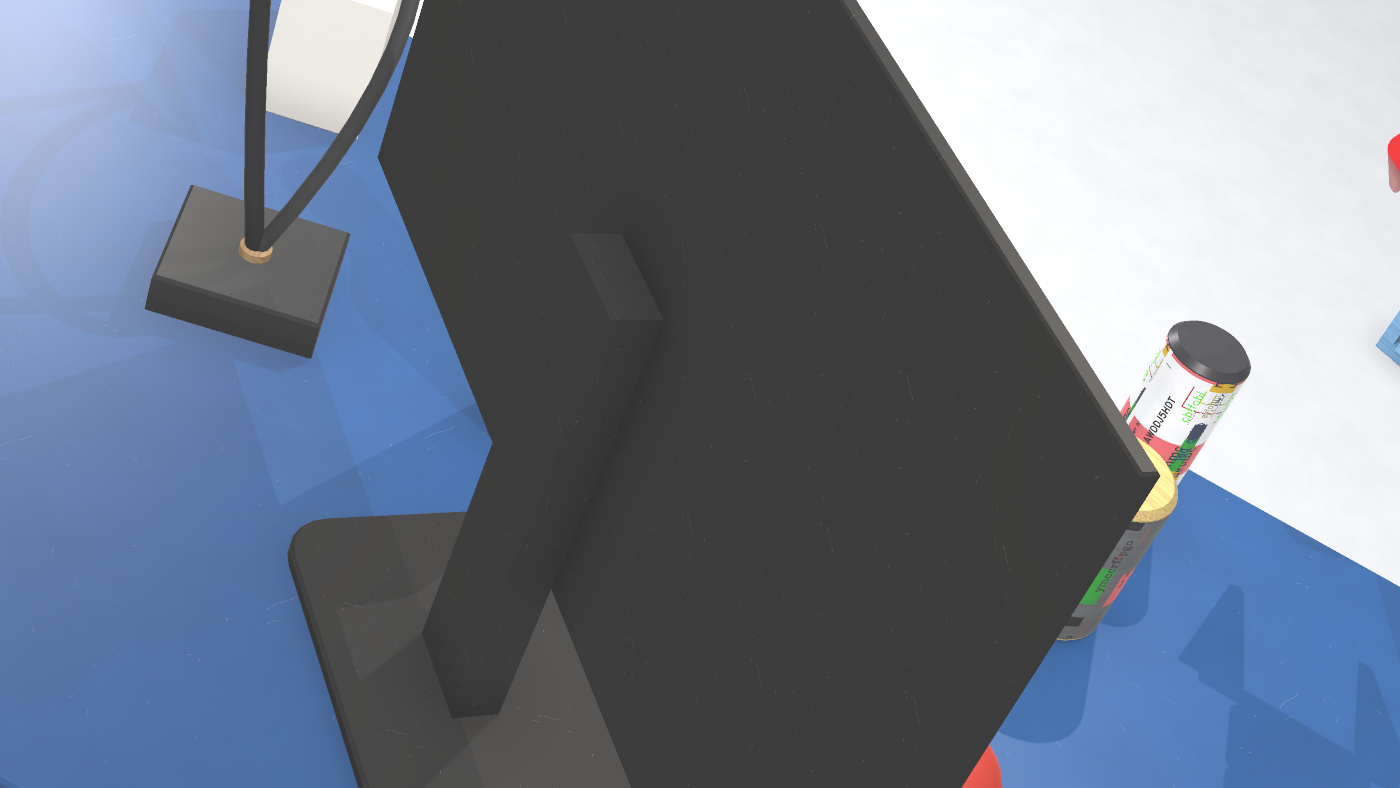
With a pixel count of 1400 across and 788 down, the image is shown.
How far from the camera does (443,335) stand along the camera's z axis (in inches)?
54.29

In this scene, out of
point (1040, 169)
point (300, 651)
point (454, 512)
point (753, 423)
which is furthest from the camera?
point (1040, 169)

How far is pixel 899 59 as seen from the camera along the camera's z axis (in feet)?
9.72

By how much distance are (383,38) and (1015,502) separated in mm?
764

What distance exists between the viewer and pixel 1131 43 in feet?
10.46

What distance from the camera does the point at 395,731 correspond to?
1.14 meters

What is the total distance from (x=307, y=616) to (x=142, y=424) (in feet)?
0.50

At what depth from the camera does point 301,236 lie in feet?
4.46

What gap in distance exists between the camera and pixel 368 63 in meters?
1.45

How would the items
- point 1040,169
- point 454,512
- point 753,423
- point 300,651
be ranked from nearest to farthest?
point 753,423 → point 300,651 → point 454,512 → point 1040,169

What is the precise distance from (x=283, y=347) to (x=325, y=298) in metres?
0.04

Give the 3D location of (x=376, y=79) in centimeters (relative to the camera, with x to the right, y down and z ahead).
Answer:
(-17.7, -17.2, 128.8)

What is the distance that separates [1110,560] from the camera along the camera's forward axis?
4.296 feet

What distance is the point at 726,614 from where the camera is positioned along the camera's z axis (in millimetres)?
959

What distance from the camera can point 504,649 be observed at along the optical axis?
1133mm

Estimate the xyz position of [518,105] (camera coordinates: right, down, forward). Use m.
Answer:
(-0.088, -0.139, 1.136)

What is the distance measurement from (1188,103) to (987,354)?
2.42m

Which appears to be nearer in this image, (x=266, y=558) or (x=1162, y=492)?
(x=266, y=558)

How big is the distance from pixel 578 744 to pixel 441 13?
0.38m

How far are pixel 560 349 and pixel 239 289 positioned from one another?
340mm

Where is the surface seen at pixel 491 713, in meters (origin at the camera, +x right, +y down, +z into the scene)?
(-0.104, 0.159, 1.168)

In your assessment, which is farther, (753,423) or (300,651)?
(300,651)

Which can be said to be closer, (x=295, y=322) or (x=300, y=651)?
(x=300, y=651)
